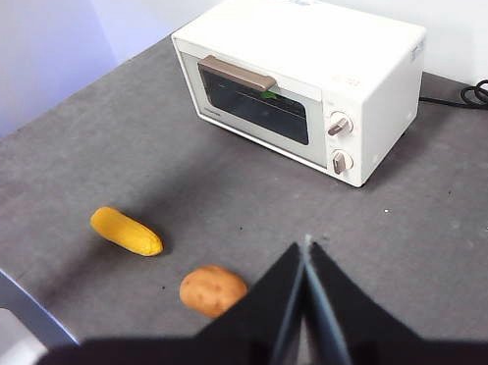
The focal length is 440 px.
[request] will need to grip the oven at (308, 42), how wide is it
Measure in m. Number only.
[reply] 0.265
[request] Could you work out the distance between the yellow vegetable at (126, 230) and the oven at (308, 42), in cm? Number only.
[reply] 39.5
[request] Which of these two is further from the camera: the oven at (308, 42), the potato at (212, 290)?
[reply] oven
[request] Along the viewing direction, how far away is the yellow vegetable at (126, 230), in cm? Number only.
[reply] 66.3
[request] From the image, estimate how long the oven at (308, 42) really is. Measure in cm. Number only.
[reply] 42.8
